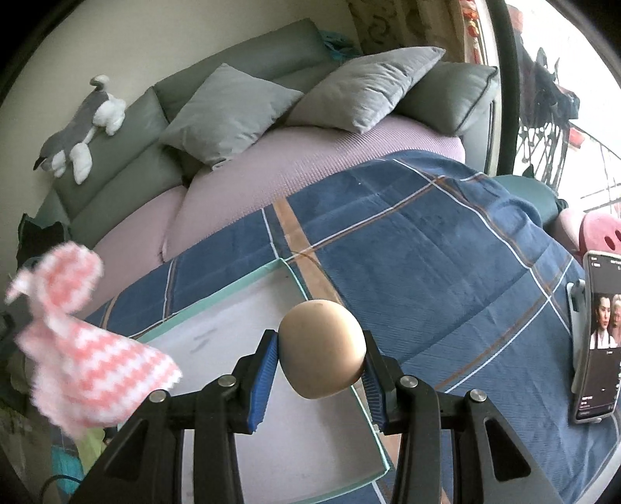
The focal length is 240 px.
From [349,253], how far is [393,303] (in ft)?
0.28

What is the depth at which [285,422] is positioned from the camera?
180 mm

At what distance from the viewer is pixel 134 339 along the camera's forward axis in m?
0.30

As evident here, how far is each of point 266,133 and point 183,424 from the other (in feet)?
2.73

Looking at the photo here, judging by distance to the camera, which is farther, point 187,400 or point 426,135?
point 426,135

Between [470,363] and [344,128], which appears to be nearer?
[470,363]

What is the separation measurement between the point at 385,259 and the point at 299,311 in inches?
6.58

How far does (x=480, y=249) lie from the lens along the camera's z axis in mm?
211

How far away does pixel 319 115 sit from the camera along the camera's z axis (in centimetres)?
53.8

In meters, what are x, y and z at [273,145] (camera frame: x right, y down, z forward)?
(-0.111, -0.351, 0.585)

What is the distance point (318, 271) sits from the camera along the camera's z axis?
0.893 ft

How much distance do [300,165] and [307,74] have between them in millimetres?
646

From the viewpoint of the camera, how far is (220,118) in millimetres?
590

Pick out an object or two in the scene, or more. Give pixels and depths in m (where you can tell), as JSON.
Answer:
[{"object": "blue plaid blanket", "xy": [427, 264], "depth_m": 0.227}, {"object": "tan egg-shaped ball", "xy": [322, 354], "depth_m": 0.097}, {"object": "stand", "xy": [574, 323]}]

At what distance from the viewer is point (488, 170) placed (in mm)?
552

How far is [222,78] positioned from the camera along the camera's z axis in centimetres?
59.9

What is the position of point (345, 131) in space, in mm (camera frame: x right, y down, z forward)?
(77, -351, 514)

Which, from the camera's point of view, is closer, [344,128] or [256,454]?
[256,454]
